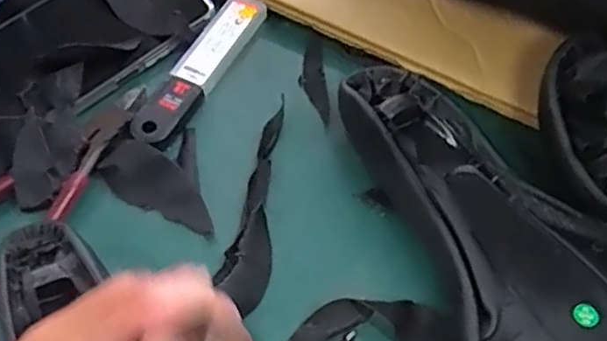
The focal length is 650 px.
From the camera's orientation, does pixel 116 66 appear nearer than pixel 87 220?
No

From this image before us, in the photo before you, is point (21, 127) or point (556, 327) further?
point (21, 127)

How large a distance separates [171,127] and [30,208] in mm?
92

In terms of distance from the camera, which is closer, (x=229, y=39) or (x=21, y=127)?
(x=21, y=127)

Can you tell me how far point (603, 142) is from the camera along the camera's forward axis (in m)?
0.325

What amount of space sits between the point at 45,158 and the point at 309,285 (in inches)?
6.35

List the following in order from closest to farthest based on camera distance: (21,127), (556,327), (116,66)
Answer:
1. (556,327)
2. (21,127)
3. (116,66)

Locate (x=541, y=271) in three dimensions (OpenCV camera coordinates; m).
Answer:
(0.107, 0.046, 0.305)

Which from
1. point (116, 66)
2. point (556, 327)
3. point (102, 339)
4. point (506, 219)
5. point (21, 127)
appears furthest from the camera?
point (116, 66)

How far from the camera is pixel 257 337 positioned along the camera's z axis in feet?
1.031

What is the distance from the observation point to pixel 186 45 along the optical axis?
16.28 inches

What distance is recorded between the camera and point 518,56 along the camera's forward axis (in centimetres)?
40.9

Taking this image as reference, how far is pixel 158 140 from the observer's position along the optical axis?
0.371 m

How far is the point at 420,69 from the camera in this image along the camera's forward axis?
40.7cm

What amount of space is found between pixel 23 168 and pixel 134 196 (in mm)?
63

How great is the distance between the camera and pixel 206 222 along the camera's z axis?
0.351 meters

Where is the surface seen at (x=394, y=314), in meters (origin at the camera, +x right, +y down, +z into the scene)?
(0.044, 0.070, 0.321)

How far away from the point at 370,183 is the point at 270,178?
2.18 inches

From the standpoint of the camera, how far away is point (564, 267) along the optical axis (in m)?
0.308

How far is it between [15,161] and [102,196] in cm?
5.2

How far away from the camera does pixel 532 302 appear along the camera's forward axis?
29.4 cm

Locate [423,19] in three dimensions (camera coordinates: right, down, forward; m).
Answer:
(0.075, -0.095, 0.430)

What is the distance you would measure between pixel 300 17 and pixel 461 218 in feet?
0.603
